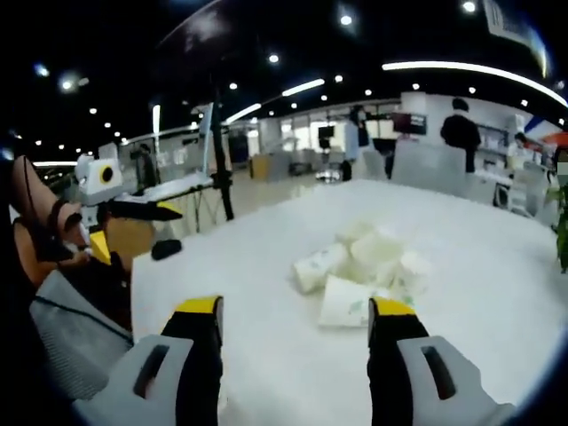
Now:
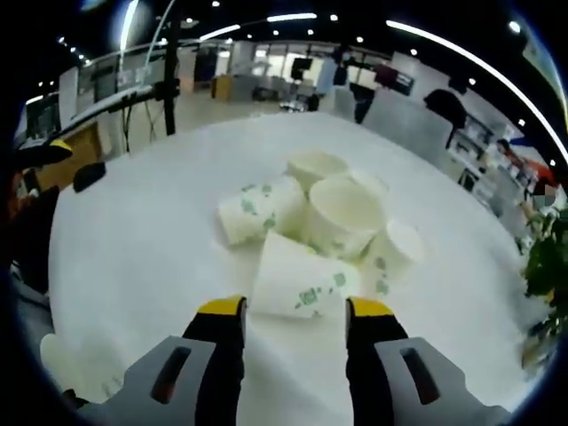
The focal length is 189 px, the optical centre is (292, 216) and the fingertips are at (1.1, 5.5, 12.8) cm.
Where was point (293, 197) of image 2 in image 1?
[342, 254]
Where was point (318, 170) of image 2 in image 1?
[355, 234]
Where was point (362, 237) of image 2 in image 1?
[386, 268]
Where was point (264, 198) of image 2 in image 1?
[324, 258]
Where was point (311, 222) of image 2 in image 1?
[354, 266]
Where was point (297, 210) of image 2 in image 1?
[345, 262]
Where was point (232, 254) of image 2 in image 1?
[305, 297]
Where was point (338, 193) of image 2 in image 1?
[369, 246]
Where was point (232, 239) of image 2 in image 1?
[306, 286]
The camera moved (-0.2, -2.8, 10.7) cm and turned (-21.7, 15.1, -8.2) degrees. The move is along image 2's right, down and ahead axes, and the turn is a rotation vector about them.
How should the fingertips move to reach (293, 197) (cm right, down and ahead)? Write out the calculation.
Match in image 1: (342, 254)
Lens distortion: too large to triangulate
Depth ≈ 18.5 cm
Right of the camera = (x - centre x) * depth / focal length = (293 - 292) * 18.5 / 189 = 0.1 cm
Down from the camera = (y - centre y) * depth / focal length = (197 - 216) * 18.5 / 189 = -1.9 cm
Offset = (right, down, depth) - fingertips = (0.1, -1.9, 18.5) - (1.1, 5.5, 12.8) = (-1.0, -7.4, 5.7) cm
Is that point where the fingertips would close? no
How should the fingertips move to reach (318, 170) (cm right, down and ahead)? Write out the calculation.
Match in image 1: (355, 234)
Lens distortion: too large to triangulate
Depth ≈ 19.1 cm
Right of the camera = (x - centre x) * depth / focal length = (318 - 292) * 19.1 / 189 = 2.6 cm
Down from the camera = (y - centre y) * depth / focal length = (170 - 216) * 19.1 / 189 = -4.6 cm
Offset = (right, down, depth) - fingertips = (2.6, -4.6, 19.1) - (1.1, 5.5, 12.8) = (1.5, -10.1, 6.3) cm
Is that point where the fingertips would close? no
